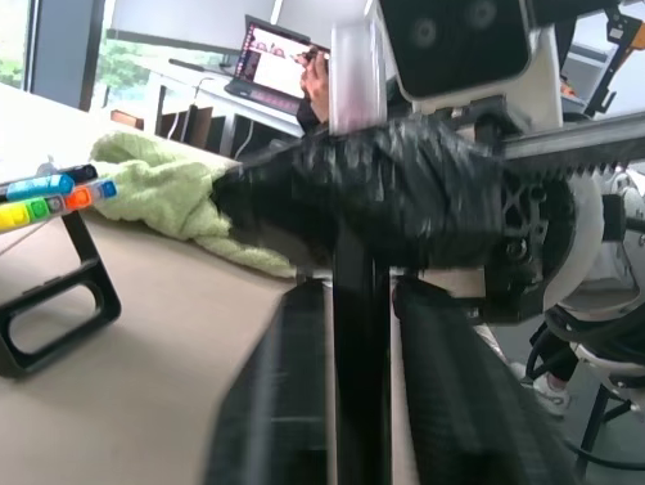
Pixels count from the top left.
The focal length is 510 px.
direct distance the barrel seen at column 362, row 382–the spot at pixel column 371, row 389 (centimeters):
0.2
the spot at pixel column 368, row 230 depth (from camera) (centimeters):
8.7
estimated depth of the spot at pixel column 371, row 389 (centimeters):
9.1
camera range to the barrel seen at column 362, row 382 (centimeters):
9.2
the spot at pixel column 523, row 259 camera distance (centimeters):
12.6
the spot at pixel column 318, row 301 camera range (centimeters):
8.9
